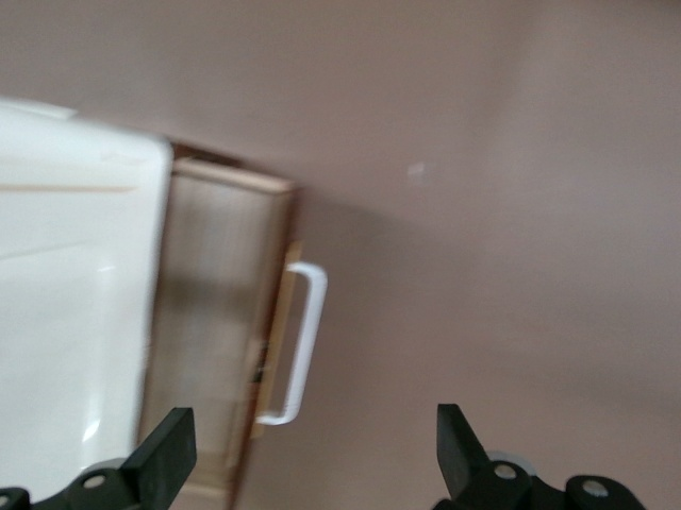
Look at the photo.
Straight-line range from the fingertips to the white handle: 38.7 cm.
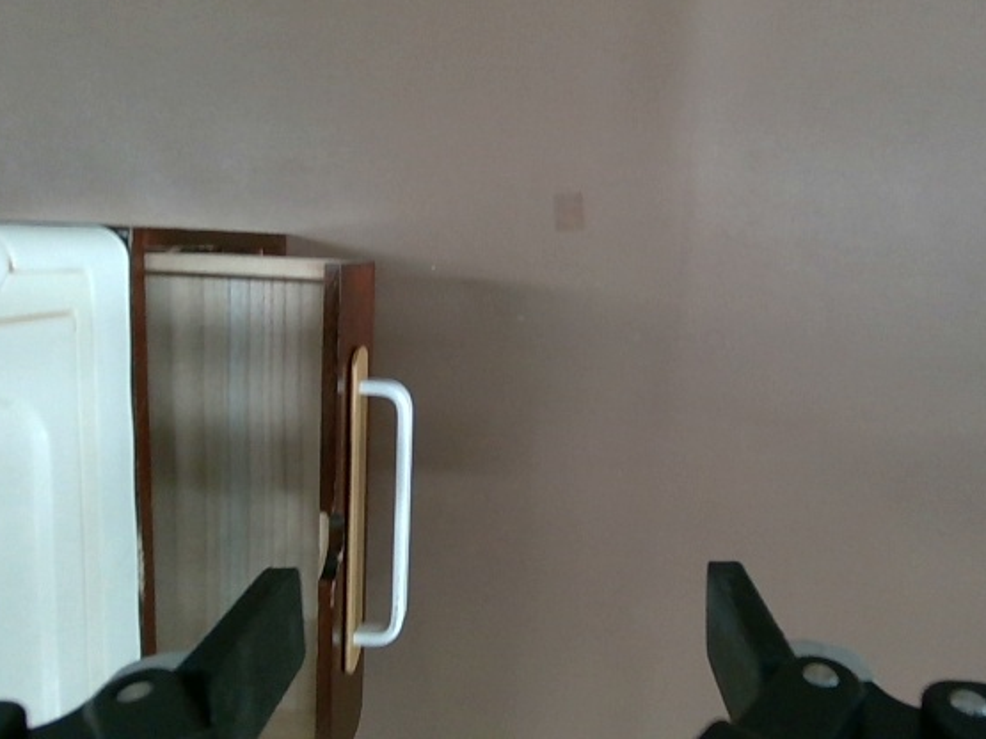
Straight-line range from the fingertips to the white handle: 33.2 cm.
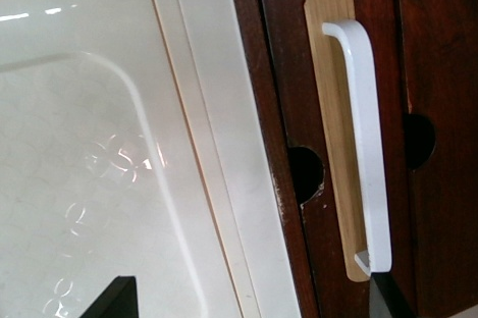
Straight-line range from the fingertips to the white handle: 12.1 cm.
